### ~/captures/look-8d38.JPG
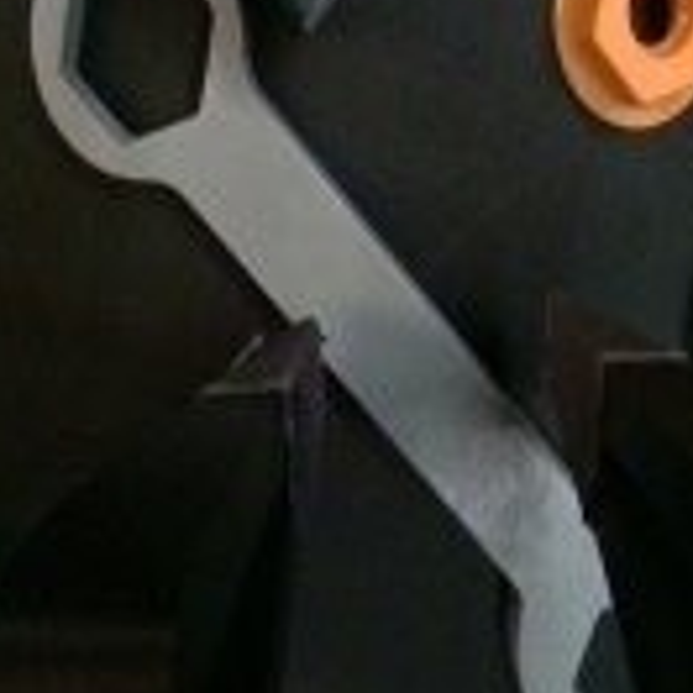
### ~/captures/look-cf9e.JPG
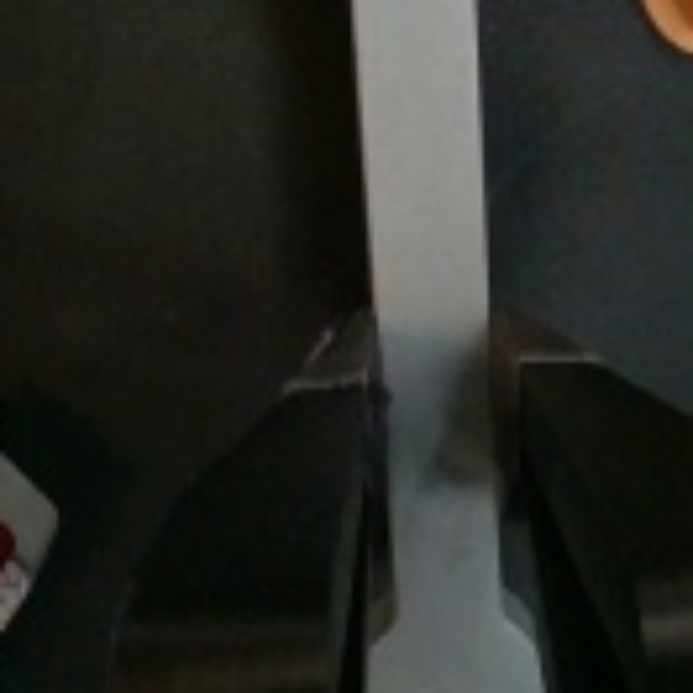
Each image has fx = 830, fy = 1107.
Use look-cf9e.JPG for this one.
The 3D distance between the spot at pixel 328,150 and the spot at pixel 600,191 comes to 5.9 centimetres.
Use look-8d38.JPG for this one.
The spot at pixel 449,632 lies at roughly 18.0 centimetres from the camera.
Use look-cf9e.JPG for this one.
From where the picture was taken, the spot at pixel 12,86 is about 16.1 centimetres away.
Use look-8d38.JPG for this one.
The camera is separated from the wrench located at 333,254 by 16.1 centimetres.
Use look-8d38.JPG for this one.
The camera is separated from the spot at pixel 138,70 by 16.0 centimetres.
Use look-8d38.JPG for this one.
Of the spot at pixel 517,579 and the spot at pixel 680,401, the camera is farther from the spot at pixel 517,579.
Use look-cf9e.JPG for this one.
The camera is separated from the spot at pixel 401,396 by 12.5 centimetres.
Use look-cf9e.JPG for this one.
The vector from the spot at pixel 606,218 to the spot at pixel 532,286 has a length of 1.9 centimetres.
